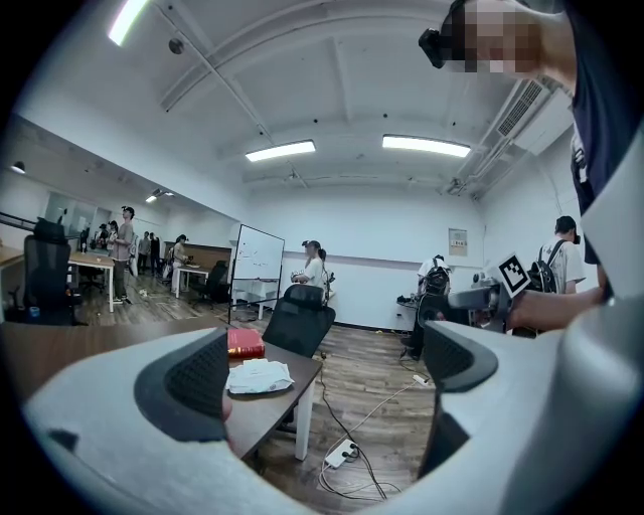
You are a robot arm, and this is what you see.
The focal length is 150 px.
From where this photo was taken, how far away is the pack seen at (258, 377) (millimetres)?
approx. 374 millimetres
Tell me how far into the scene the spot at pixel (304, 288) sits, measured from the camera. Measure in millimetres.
approx. 1181 millimetres
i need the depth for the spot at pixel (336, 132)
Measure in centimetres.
approx. 211.2 centimetres
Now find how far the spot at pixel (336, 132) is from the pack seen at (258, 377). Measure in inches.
approx. 117.8 inches
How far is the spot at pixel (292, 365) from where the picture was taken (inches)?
approx. 20.8 inches
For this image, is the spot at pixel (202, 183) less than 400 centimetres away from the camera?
yes
